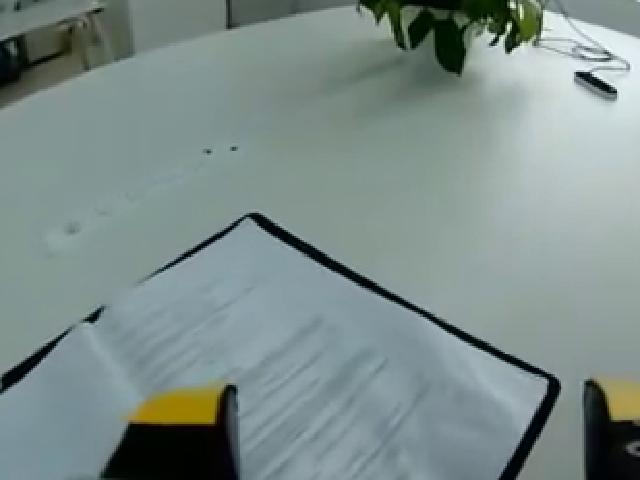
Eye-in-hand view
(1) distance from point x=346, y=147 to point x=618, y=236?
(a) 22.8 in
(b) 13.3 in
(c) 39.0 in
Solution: (b)
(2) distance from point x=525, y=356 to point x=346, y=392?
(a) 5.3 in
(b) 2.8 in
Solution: (a)
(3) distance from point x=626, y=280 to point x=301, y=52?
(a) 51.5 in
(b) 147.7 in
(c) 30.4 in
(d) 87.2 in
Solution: (c)
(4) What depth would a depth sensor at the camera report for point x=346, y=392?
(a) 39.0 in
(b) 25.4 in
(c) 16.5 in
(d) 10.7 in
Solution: (d)
